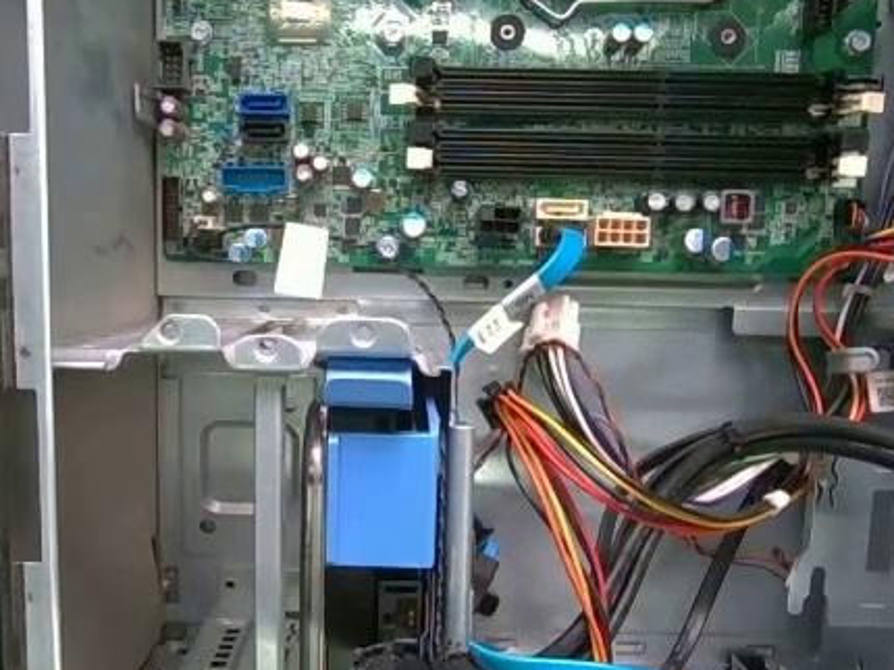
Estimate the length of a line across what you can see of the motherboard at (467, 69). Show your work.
Actual size ~ 24.6 cm
Edges: (156, 69), (872, 69)
Size in the image = 872 - 156 = 716 px
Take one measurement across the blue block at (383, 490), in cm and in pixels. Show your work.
Actual size ~ 2.6 cm
Edges: (383, 433), (383, 567)
Size in the image = 567 - 433 = 134 px
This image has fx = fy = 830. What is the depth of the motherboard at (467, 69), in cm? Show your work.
Depth = focal length * actual size / size in the image = 830 * 24.6 / 716 = 28.5 cm
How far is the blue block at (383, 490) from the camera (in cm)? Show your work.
Depth = focal length * actual size / size in the image = 830 * 2.6 / 134 = 16.1 cm
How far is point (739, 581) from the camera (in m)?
0.317
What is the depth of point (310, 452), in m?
0.164
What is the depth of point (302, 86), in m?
0.286
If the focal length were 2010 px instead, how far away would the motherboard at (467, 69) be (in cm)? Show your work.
Depth = focal length * actual size / size in the image = 2010 * 24.6 / 716 = 69.1 cm
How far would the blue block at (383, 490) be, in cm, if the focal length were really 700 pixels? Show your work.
Depth = focal length * actual size / size in the image = 700 * 2.6 / 134 = 13.6 cm
